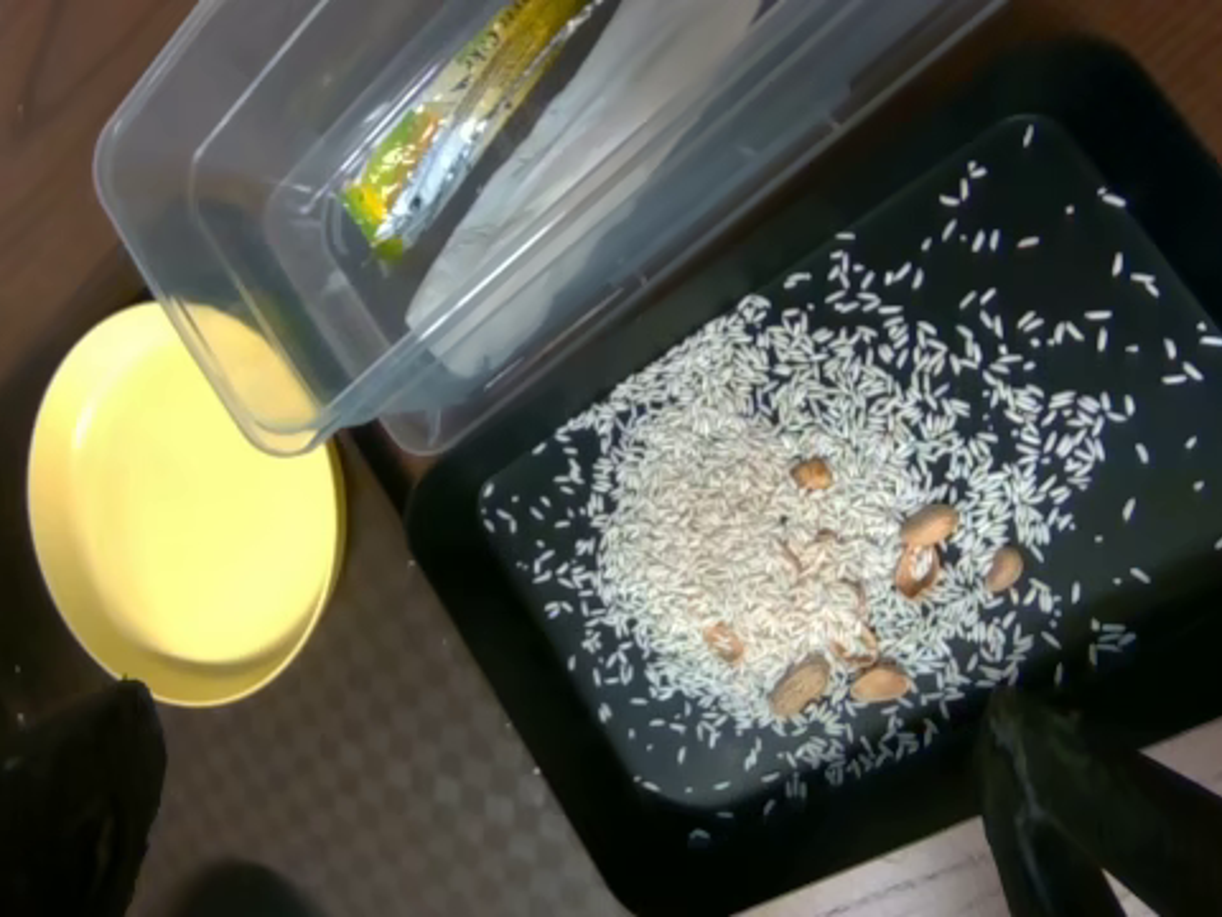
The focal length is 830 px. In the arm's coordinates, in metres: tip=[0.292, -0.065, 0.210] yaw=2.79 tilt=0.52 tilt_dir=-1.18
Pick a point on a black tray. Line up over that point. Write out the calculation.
Black tray: pixel (1213, 663)
Spot straight below the gripper: (777, 521)
Offset right in the image ~ 0.130 m
Offset up in the image ~ -0.036 m
Image right, in the arm's axes = (cos(yaw), sin(yaw)) = (cos(2.79), sin(2.79)) = (-0.939, 0.344)
Image up, in the arm's axes = (-sin(yaw), cos(yaw)) = (-0.344, -0.939)
Move = offset right * image right + offset up * image up = 0.130 * (-0.939, 0.344) + (-0.036) * (-0.344, -0.939) = (-0.110, 0.079) m
Target = tip + move = (0.292, -0.065) + (-0.110, 0.079) = (0.182, 0.014) m
Length of the move = sqrt((-0.110)**2 + 0.079**2) = 0.135 m
Lined up already (within 0.02 m)? 0.135 >= 0.02, so no
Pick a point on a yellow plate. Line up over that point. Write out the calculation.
Yellow plate: pixel (189, 523)
Spot straight below the gripper: (777, 521)
Offset right in the image ~ -0.273 m
Offset up in the image ~ -0.017 m
Image right, in the arm's axes = (cos(yaw), sin(yaw)) = (cos(2.79), sin(2.79)) = (-0.939, 0.344)
Image up, in the arm's axes = (-sin(yaw), cos(yaw)) = (-0.344, -0.939)
Move = offset right * image right + offset up * image up = -0.273 * (-0.939, 0.344) + (-0.017) * (-0.344, -0.939) = (0.262, -0.078) m
Target = tip + move = (0.292, -0.065) + (0.262, -0.078) = (0.554, -0.143) m
Length of the move = sqrt(0.262**2 + (-0.078)**2) = 0.273 m
Lined up already (within 0.02 m)? 0.273 >= 0.02, so no
